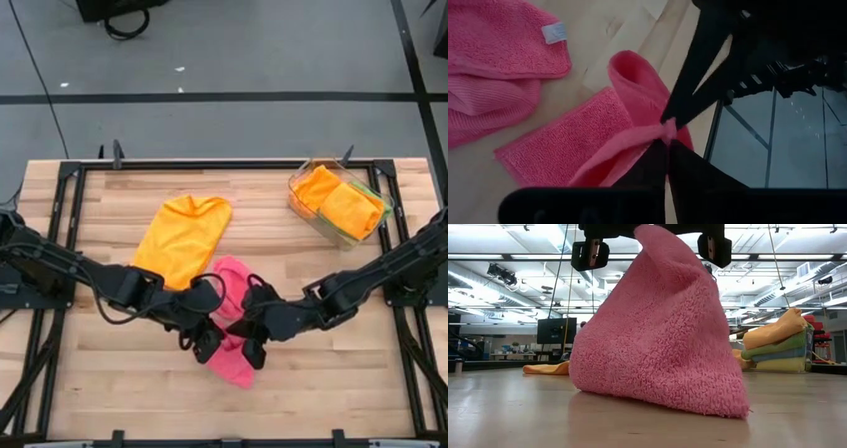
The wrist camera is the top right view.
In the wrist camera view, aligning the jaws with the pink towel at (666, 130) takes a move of 0.0 inches left and 0.5 inches up.
